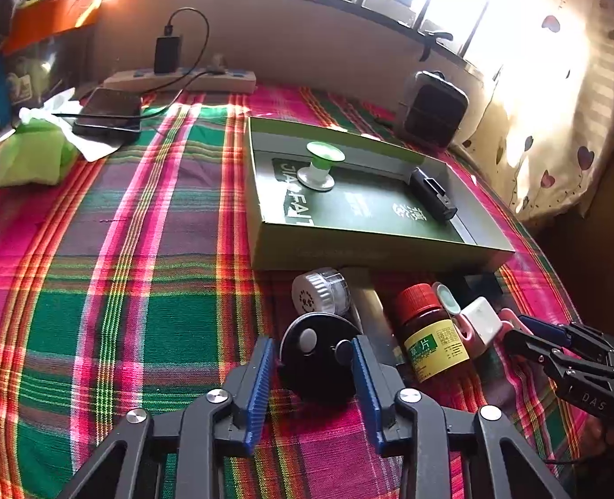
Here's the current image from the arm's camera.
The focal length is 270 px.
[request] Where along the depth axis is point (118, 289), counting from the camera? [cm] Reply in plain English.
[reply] The estimated depth of point (118, 289) from the camera is 12.2 centimetres.
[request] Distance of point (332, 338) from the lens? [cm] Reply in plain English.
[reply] Point (332, 338) appears at a camera distance of 11.6 centimetres.
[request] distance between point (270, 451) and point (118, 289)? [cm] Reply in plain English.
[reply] The straight-line distance between point (270, 451) and point (118, 289) is 11.2 centimetres.
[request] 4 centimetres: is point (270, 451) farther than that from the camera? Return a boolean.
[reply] True
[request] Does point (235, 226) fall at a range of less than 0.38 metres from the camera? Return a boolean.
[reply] True
